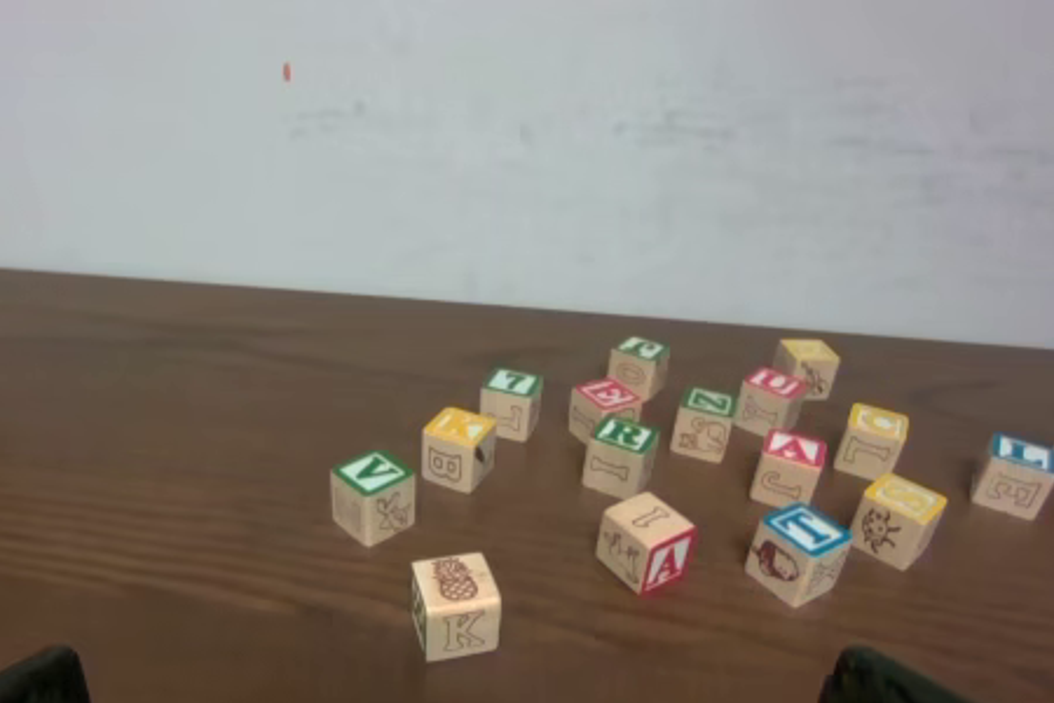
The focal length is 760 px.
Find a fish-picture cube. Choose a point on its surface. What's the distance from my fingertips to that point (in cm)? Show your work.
Where the fingertips would meet: at (442, 692), depth: about 9.5 cm
Fish-picture cube: at (457, 458), depth: about 39.2 cm
Ahead = object depth - fingertip depth = 39.2 - 9.5 = 29.7 cm
Right of the fingertips: about 0.5 cm
Down from the fingertips: about -1.6 cm
Distance = sqrt(ahead^2 + right^2 + down^2) = sqrt(29.7^2 + 0.5^2 + (-1.6)^2) = 29.7 cm
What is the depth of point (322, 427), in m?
0.452
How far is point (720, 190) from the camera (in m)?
0.557
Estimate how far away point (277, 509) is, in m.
0.385
